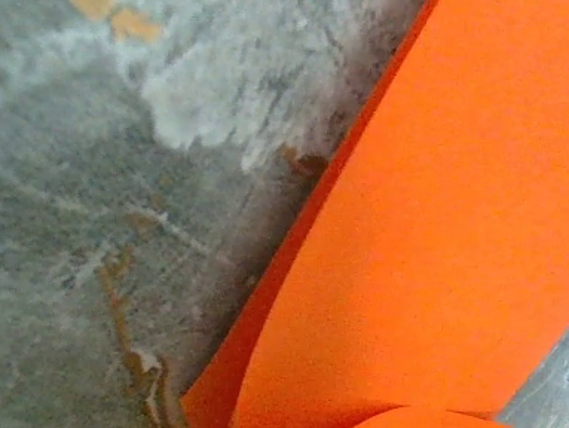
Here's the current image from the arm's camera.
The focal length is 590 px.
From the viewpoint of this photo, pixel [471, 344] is 10.3cm away.
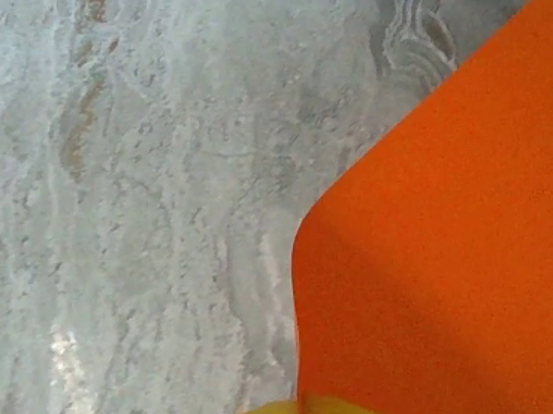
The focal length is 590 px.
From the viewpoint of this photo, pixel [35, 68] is 18.4cm away.
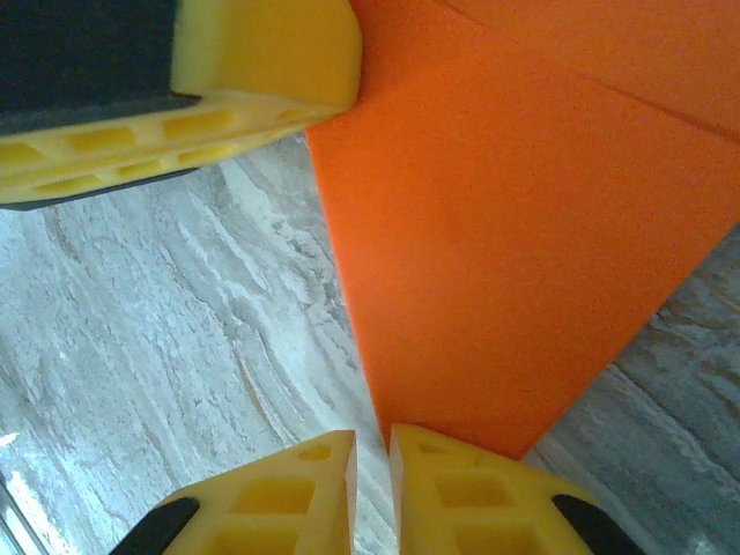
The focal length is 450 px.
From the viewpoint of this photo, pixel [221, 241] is 11.1cm away.
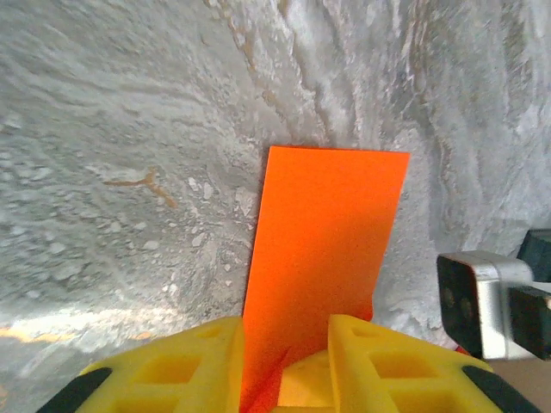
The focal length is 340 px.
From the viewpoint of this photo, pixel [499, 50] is 20.9cm away.
